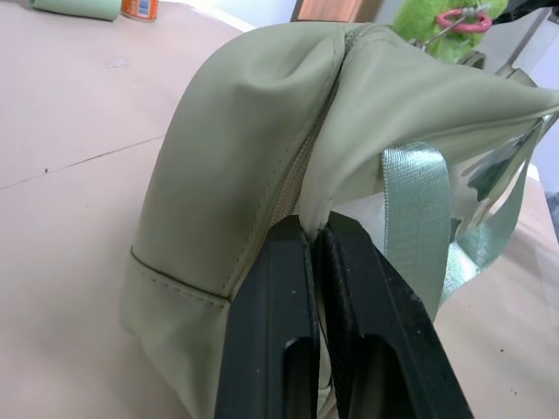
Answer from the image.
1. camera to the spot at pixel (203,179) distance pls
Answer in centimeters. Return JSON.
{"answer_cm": 10.6}
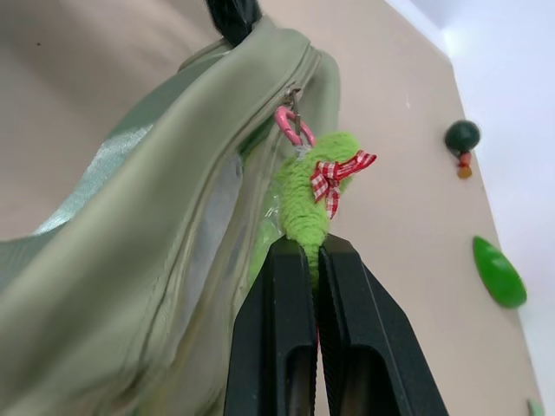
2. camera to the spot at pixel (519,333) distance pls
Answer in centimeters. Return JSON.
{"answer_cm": 50.4}
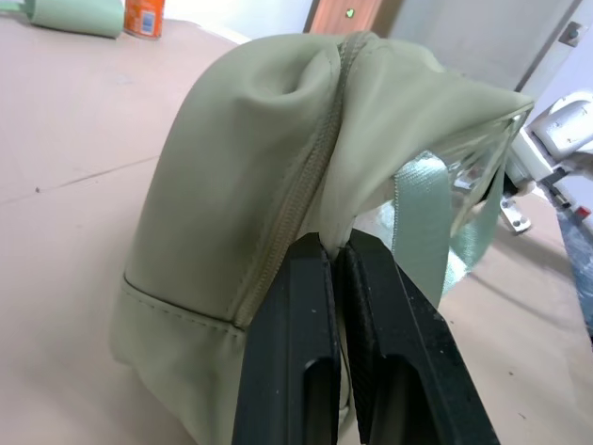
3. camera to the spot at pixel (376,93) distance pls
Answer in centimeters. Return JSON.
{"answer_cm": 10.0}
